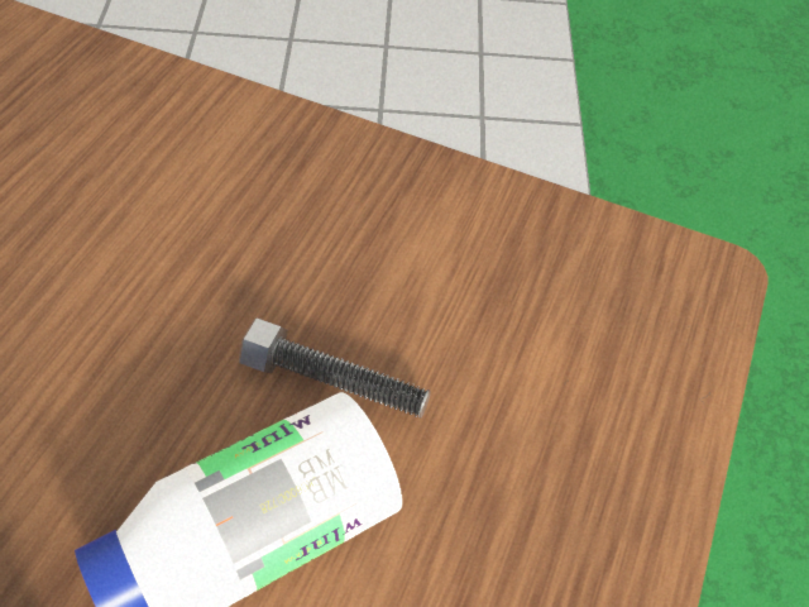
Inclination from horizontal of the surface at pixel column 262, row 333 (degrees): 0
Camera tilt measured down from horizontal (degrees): 54
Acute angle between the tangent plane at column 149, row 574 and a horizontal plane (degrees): 41
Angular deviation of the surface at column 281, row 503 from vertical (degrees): 63
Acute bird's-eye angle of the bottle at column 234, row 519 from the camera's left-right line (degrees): 31
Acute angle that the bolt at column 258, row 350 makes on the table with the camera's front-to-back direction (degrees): 74
